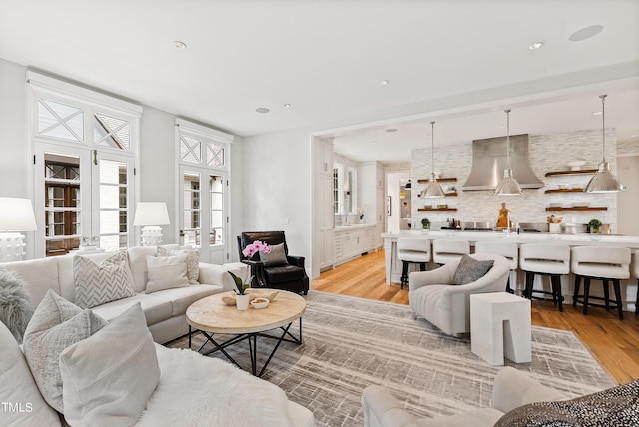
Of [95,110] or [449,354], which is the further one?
[95,110]

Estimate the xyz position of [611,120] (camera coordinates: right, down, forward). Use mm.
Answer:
(5134, -1632, 4875)

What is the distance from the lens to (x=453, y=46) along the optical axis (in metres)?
2.71

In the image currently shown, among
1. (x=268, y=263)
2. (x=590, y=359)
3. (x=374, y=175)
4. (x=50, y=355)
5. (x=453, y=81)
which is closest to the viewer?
(x=50, y=355)

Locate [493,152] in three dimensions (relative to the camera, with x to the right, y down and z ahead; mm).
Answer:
(3826, -1337, 6090)

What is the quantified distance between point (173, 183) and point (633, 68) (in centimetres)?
613

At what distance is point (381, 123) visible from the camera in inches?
173

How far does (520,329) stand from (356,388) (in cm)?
145

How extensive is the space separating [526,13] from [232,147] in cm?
498

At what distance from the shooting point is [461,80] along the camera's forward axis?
3422 millimetres

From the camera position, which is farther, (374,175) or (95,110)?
(374,175)

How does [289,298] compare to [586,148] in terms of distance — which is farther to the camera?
[586,148]

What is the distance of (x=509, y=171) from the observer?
4340 millimetres

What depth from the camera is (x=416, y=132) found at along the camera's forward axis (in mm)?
5598

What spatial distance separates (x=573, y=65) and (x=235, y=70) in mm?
3778

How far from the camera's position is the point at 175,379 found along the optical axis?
1.26m

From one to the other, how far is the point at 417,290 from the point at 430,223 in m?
4.39

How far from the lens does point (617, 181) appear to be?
360cm

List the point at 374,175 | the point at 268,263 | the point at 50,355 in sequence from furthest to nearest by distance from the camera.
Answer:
the point at 374,175, the point at 268,263, the point at 50,355

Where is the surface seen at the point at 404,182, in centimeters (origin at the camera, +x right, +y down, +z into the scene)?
(341, -124, 1107)

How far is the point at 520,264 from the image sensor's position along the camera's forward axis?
3631 millimetres

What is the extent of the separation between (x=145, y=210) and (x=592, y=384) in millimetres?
4765

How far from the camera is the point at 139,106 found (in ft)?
13.4
